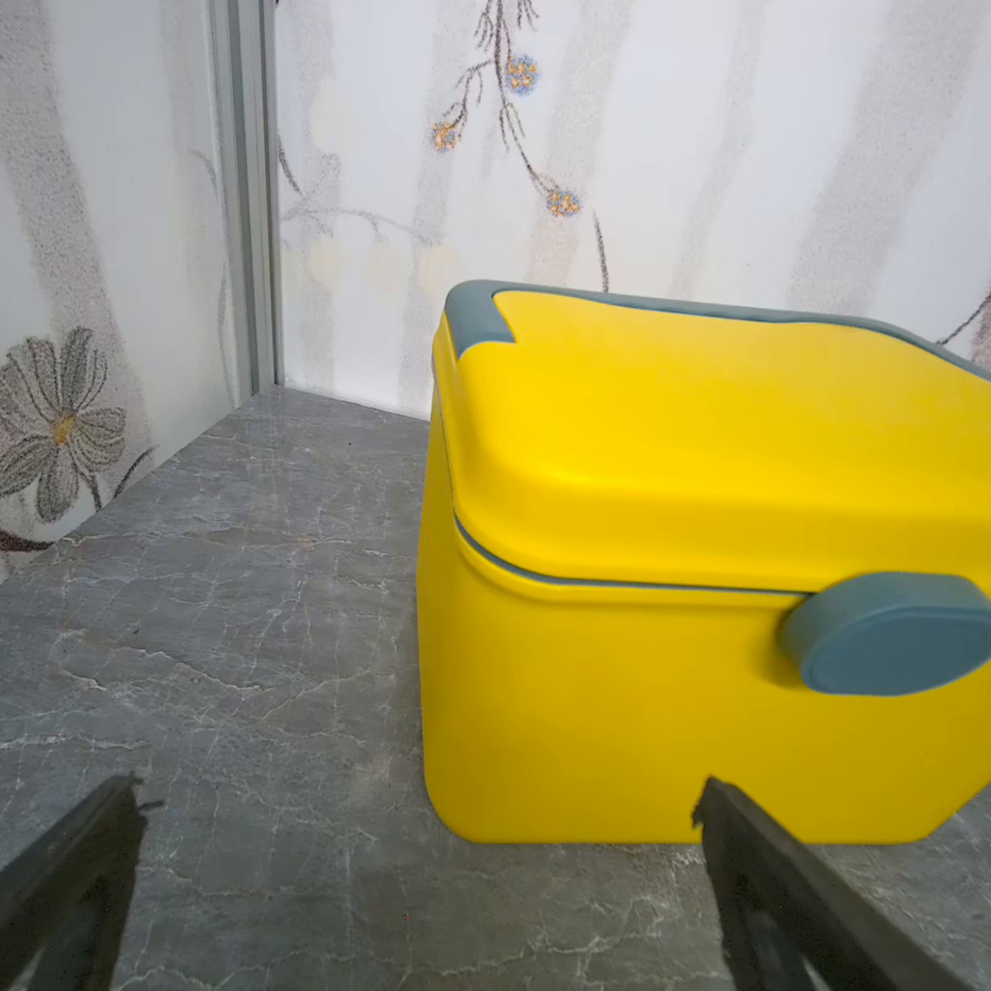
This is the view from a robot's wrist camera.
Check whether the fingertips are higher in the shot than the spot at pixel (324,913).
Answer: Yes.
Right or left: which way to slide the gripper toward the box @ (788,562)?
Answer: The box? right.
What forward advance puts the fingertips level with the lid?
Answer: 6.0 cm forward.
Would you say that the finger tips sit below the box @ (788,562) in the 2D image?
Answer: Yes.
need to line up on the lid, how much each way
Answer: The offset is 6.0 cm to the right and 3.8 cm up.
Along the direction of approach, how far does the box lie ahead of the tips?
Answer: The box is 4.3 cm ahead.
